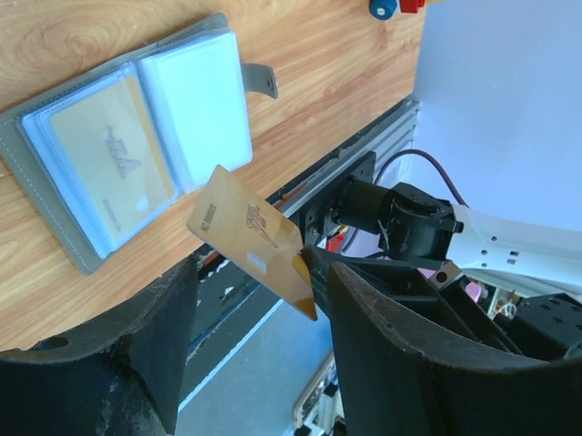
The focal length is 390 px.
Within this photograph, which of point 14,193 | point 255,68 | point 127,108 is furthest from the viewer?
point 255,68

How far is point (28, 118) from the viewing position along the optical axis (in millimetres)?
172

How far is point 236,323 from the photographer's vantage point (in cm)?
40.9

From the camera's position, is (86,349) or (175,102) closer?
(86,349)

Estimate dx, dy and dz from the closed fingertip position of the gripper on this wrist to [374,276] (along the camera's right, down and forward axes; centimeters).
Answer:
(5.4, 1.1, 5.6)

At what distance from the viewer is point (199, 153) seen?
26.3 cm

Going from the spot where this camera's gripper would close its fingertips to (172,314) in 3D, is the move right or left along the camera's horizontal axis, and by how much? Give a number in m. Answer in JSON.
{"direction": "left", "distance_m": 0.021}

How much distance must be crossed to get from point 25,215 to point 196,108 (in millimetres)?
116

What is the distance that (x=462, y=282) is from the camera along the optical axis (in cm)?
22.1

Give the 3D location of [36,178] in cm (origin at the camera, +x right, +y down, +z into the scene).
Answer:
(-12.7, -2.0, 18.7)

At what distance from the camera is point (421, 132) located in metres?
0.75

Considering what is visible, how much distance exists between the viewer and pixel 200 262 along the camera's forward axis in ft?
1.11

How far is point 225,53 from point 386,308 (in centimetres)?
19.5

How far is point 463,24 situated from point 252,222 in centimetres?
61.7

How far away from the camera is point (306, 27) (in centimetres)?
35.4

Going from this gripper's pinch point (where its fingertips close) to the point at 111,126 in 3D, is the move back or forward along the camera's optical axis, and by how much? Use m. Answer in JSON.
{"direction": "forward", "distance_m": 0.059}

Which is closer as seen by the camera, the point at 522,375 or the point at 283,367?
the point at 522,375

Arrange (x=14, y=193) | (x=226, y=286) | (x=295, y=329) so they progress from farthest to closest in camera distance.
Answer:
(x=295, y=329), (x=226, y=286), (x=14, y=193)

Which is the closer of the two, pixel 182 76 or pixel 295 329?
pixel 182 76

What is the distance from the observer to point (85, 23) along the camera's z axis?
189mm

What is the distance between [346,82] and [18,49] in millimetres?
351

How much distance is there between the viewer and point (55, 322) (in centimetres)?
22.7

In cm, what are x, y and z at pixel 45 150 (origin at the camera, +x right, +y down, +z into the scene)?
(-12.0, -3.3, 18.4)

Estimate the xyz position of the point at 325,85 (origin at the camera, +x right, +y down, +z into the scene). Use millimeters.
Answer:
(35, -138, 416)

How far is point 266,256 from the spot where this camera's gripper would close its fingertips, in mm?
11

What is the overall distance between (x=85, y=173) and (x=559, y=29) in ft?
2.15

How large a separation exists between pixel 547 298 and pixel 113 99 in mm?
331
